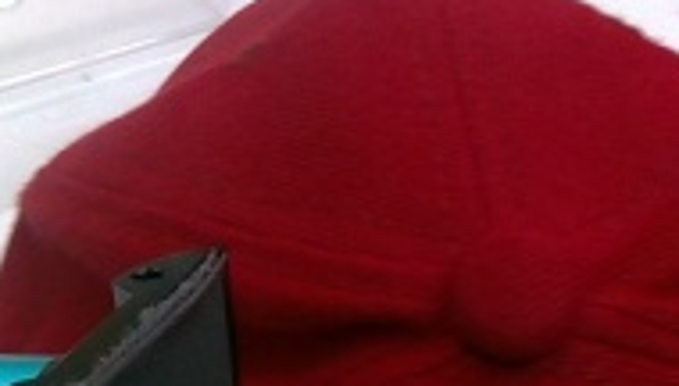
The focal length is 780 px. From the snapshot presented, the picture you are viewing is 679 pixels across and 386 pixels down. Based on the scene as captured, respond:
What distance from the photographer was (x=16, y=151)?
0.254 metres

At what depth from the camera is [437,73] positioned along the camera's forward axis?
0.365ft

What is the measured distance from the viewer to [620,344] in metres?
0.086

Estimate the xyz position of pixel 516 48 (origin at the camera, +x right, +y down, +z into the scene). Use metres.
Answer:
(0.026, -0.021, 0.114)

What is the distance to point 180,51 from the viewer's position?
0.296 meters

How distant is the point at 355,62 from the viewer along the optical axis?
111 millimetres

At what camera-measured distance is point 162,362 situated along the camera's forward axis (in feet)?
0.256

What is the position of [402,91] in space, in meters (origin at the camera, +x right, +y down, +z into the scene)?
(0.009, -0.014, 0.106)

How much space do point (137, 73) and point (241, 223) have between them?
0.637ft

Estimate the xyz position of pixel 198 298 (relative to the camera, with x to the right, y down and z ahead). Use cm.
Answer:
(-1.5, 1.1, 8.6)

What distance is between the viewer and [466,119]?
0.102 m

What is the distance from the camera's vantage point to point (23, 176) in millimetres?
247

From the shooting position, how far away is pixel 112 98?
27.6 centimetres
